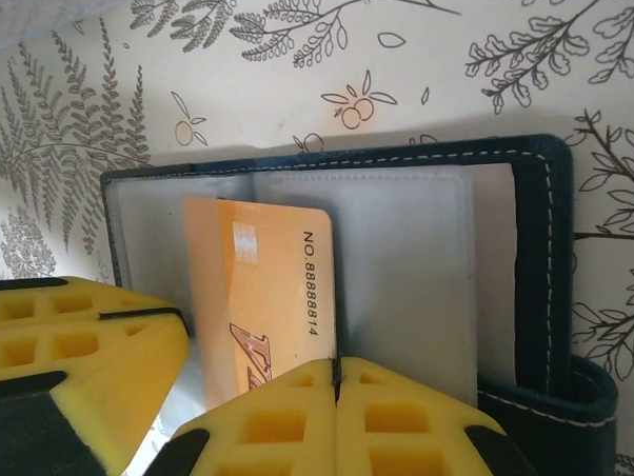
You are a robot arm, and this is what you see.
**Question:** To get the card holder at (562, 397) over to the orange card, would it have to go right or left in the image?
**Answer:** left

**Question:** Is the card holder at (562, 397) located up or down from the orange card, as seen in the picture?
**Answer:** down

